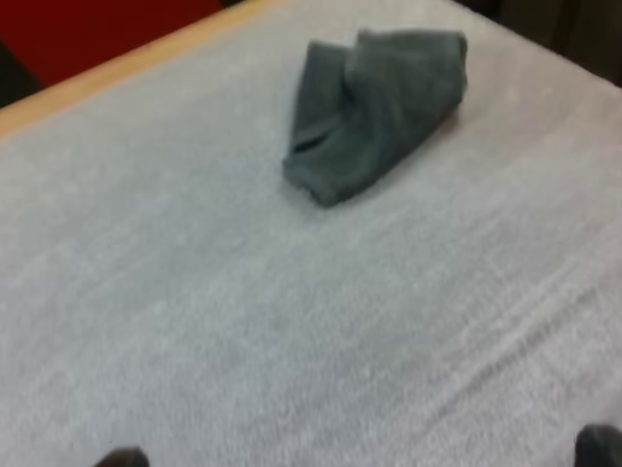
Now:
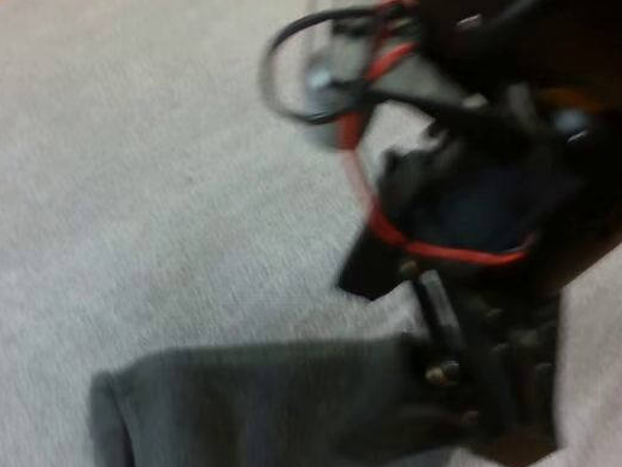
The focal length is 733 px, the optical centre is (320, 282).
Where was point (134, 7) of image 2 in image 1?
[263, 73]
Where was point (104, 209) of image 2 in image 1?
[236, 254]
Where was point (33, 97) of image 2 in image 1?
[176, 157]
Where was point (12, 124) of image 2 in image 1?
[159, 182]
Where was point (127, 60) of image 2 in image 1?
[257, 121]
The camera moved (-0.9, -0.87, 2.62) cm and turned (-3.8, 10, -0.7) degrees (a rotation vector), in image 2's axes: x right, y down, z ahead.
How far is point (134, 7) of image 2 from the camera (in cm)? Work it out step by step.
Match in image 1: (263, 73)
Lens distortion: small
Without the rotation = (263, 73) rotated by (3.8, -10, 0.7) degrees = (131, 11)
Shift in y = 11 - 7 = 4 px, too small to triangulate
Depth ≈ 55.2 cm
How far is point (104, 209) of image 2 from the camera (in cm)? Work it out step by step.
Match in image 1: (236, 254)
Lens distortion: small
Without the rotation = (236, 254) rotated by (3.8, -10, 0.7) degrees = (102, 201)
Shift in y = 201 - 209 = -8 px, too small to triangulate
Depth ≈ 46.7 cm
